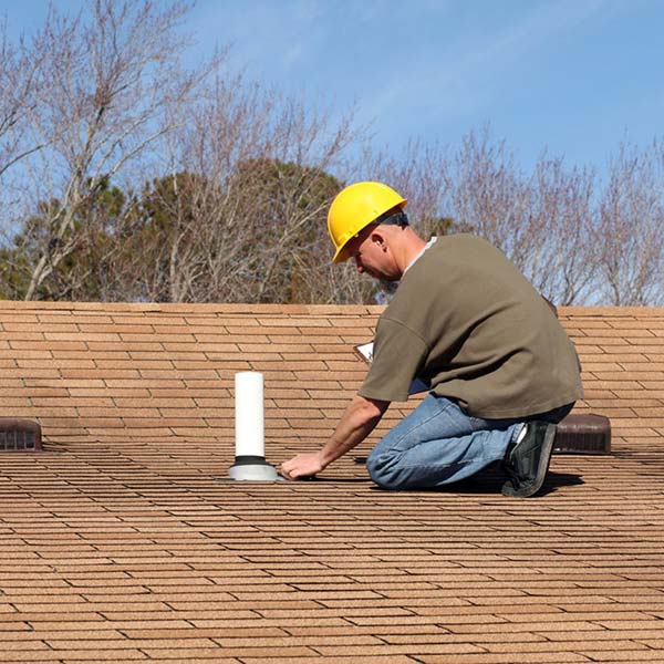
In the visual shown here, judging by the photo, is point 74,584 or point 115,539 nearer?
point 74,584

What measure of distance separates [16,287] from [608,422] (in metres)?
22.5

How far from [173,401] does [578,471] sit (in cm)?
269

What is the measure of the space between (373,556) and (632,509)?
1505 mm

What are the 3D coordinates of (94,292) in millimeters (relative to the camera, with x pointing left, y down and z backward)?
(5518, -913, -28875)

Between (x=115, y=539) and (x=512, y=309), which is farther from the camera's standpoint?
(x=512, y=309)

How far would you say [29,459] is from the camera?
19.3 feet

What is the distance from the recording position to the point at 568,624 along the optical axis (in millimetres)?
2885

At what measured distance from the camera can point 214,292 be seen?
2886 cm

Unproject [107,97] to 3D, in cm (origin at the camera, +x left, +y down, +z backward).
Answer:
(477, -498, -2642)

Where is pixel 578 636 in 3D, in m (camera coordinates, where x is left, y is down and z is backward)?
(-0.55, 0.68, -2.77)

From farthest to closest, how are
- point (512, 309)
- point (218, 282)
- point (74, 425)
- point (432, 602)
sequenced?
point (218, 282)
point (74, 425)
point (512, 309)
point (432, 602)

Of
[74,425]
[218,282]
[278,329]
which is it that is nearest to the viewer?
[74,425]

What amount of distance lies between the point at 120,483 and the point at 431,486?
128 centimetres

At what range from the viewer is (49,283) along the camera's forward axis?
91.8ft

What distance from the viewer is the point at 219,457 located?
6.24m

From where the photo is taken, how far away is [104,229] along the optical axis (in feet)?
93.9

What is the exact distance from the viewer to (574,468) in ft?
19.6

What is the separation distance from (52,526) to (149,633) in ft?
4.63

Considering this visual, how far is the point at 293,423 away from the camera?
734 cm

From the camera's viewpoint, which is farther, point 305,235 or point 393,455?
point 305,235

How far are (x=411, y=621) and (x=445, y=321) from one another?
198 centimetres

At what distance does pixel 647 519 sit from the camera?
456 cm
